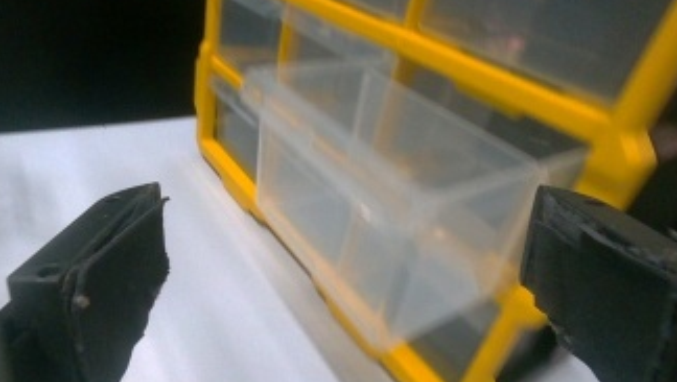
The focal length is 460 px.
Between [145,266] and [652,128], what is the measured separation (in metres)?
0.19

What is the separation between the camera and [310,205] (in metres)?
0.22

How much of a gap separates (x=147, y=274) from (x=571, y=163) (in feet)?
0.56

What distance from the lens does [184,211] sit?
426 mm

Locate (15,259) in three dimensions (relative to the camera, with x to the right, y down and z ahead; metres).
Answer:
(-0.251, 0.054, 0.331)

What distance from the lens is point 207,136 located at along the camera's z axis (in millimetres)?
501

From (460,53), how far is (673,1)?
3.54 inches

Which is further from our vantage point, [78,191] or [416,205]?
[78,191]

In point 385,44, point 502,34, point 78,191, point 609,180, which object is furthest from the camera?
point 78,191

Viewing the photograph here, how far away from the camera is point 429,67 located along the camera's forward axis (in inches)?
10.08

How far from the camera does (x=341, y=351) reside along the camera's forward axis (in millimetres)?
330

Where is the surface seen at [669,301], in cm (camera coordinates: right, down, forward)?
(4.4, 1.5, 6.5)

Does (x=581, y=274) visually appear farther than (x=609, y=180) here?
No

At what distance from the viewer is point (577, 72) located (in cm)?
19.9

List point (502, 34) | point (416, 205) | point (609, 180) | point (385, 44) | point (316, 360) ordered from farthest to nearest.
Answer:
point (316, 360) → point (385, 44) → point (502, 34) → point (609, 180) → point (416, 205)

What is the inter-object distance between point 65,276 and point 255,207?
37.1cm

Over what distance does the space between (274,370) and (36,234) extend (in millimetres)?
232

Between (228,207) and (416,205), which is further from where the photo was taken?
(228,207)

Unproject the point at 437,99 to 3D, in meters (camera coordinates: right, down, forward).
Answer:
(0.054, -0.051, 0.258)

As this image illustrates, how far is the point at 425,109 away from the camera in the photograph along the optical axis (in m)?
0.24

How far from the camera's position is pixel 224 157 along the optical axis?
478 millimetres

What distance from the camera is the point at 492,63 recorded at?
9.01 inches

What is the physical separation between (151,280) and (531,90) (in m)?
0.18
